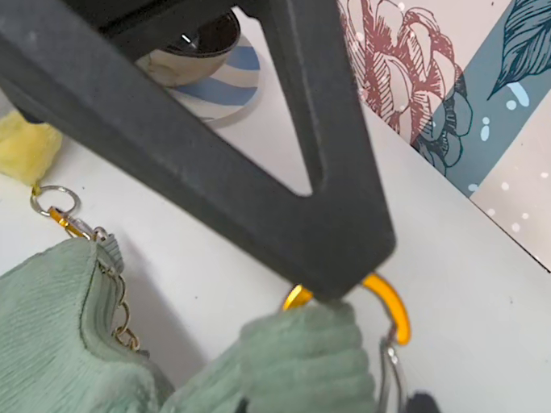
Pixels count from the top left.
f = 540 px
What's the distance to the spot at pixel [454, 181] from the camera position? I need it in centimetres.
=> Roughly 60.7 cm.
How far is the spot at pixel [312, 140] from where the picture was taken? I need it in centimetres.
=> Roughly 9.1 cm.
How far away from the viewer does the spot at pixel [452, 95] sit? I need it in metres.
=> Roughly 0.581 m.
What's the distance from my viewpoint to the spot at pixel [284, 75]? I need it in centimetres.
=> Roughly 10.4 cm.
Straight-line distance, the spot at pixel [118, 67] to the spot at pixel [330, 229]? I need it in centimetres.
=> Roughly 4.0 cm.
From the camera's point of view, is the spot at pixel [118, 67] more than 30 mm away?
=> Yes.
